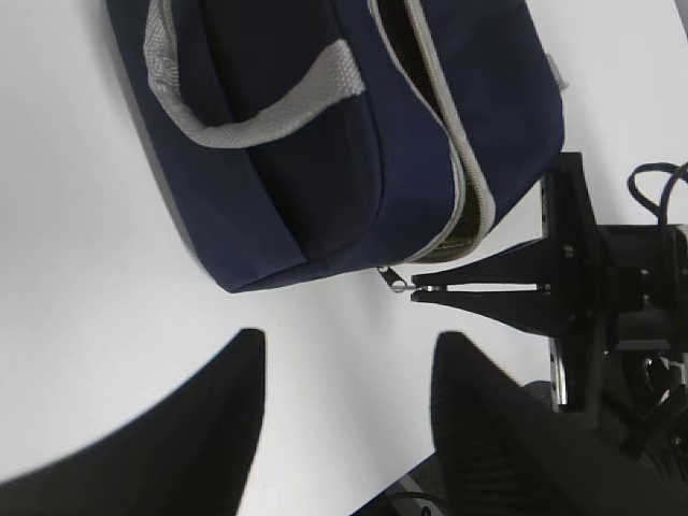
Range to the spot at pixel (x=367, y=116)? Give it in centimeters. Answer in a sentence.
As far as I can tell, the spot at pixel (x=367, y=116) is 19.4 cm from the camera.
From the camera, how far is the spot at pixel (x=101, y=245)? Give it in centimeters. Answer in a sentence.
The z-distance from the camera to the spot at pixel (x=101, y=245) is 34.9 cm.
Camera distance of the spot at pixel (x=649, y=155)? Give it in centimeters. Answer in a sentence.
The spot at pixel (x=649, y=155) sits 59.7 cm from the camera.
